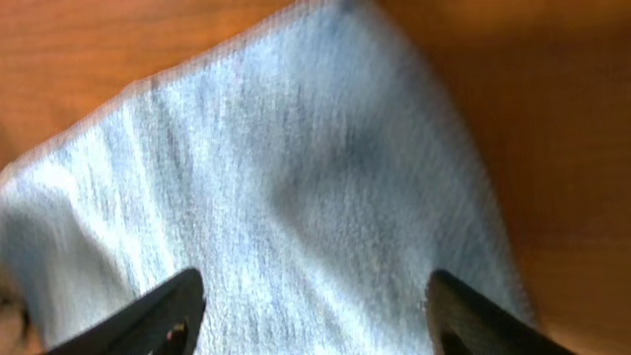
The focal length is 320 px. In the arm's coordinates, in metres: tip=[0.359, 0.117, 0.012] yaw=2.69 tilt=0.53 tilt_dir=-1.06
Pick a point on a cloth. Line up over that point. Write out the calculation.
Cloth: at (274, 169)
Going straight down, the gripper lands at: (339, 266)
Offset right in the image ≈ -0.026 m
Offset up in the image ≈ 0.034 m
Image right, in the arm's axes = (cos(yaw), sin(yaw)) = (cos(2.69), sin(2.69)) = (-0.900, 0.436)
Image up, in the arm's axes = (-sin(yaw), cos(yaw)) = (-0.436, -0.900)
Move = offset right × image right + offset up × image up = -0.026 × (-0.900, 0.436) + 0.034 × (-0.436, -0.900) = (0.009, -0.042) m
Target = tip + move = (0.359, 0.117) + (0.009, -0.042) = (0.368, 0.075) m
Length of the move = √(0.009² + (-0.042)²) = 0.043 m
Lined up already (within 0.02 m)? 0.043 ≥ 0.02, so no
